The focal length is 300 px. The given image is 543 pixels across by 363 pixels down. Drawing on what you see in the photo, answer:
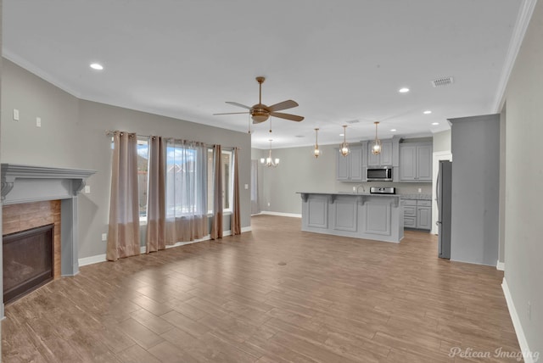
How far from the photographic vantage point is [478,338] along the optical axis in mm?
2674

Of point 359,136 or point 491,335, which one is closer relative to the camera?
point 491,335

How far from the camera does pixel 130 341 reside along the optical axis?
2.63 meters

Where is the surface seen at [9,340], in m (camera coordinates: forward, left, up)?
(2.64, 2.34, -1.42)

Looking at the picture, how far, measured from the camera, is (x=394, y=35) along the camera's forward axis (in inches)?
114

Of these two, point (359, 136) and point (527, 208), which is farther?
point (359, 136)

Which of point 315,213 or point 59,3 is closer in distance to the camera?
point 59,3

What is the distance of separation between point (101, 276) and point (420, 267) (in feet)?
15.9

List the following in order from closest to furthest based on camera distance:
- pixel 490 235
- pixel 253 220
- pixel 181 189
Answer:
1. pixel 490 235
2. pixel 181 189
3. pixel 253 220

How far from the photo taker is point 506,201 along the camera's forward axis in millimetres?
3475

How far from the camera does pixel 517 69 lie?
2963 millimetres

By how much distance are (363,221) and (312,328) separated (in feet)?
14.6

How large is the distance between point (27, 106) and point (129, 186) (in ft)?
6.38

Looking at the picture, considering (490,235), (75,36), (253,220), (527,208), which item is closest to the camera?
(527,208)

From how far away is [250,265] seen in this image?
4754 millimetres

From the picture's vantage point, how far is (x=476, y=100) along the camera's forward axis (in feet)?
16.2

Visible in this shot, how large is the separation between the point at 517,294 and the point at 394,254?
2666 mm

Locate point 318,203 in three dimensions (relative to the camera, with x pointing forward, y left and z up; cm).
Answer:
(758, -121, -58)

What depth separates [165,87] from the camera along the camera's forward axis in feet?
14.5

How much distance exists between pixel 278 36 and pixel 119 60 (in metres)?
1.97

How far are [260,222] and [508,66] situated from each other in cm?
735

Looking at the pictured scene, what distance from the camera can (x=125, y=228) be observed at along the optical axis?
5.19 m

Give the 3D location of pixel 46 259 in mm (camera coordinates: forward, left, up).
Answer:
(4004, 3056, -1053)
